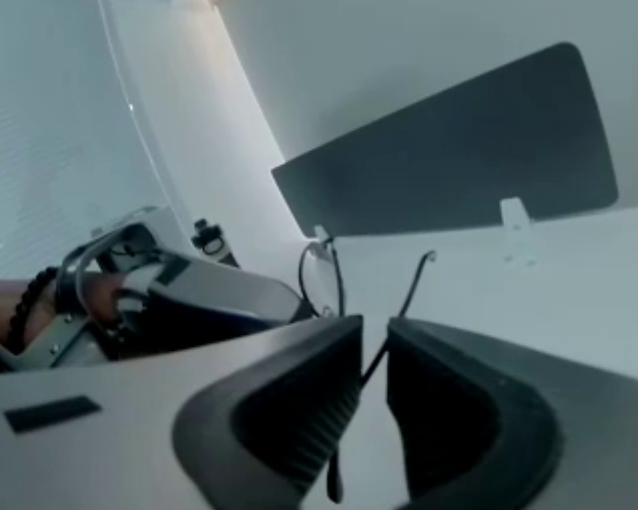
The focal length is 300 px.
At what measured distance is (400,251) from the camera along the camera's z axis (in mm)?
566

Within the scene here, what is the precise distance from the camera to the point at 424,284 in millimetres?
443

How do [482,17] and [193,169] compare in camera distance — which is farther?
[193,169]

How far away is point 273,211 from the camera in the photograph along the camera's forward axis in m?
1.032

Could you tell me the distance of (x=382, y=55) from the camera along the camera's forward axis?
20.62 inches

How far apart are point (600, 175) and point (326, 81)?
2.086 feet

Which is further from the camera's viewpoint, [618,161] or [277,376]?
[618,161]

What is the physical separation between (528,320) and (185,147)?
96.5 cm

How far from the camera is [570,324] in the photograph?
9.69 inches

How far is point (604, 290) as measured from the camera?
0.242 m

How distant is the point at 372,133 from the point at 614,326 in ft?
1.514

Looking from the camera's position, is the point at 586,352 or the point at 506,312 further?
the point at 506,312

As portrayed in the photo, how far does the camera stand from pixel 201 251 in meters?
0.728

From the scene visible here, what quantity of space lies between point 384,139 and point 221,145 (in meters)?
0.633

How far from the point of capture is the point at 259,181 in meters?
1.004

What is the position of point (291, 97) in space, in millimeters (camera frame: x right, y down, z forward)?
(-93, -448, 804)

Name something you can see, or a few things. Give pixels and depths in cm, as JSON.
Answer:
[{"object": "dark divider panel", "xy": [446, 155], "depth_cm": 43.2}]

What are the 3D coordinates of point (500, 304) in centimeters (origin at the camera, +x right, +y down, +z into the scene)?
(20.8, 6.8, 32.6)
